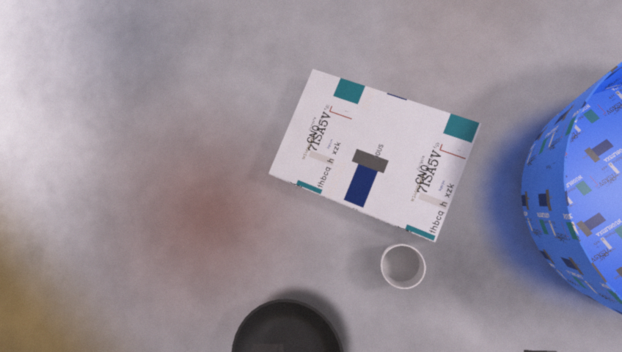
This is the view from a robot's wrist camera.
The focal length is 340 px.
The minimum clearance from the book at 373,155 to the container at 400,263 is 1.2 centimetres.
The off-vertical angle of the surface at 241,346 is 34°.
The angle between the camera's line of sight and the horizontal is 77°.
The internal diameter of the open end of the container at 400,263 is 3.9 centimetres.
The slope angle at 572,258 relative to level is 85°.
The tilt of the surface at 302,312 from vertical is 45°.
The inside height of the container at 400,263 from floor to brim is 3.1 centimetres.
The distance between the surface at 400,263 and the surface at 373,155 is 11.6 centimetres.
